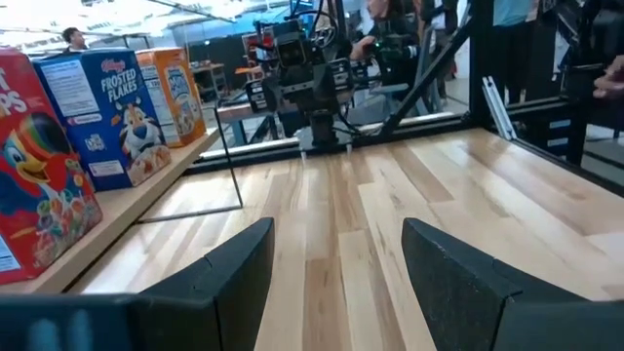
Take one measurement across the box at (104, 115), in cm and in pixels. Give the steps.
True size: about 11.9 cm
Edges: (82, 51), (129, 186)
Apparent size = sqrt((129 - 82)^2 + (186 - 51)^2) = 143 px
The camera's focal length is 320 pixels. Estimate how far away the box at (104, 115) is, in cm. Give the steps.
Depth = focal length * true size / apparent size = 320 * 11.9 / 143 = 26.6 cm
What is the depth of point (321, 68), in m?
0.524
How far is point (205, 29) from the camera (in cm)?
359.1
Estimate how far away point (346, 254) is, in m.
0.388
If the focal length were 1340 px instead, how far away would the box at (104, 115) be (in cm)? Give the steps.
Depth = focal length * true size / apparent size = 1340 * 11.9 / 143 = 111.5 cm
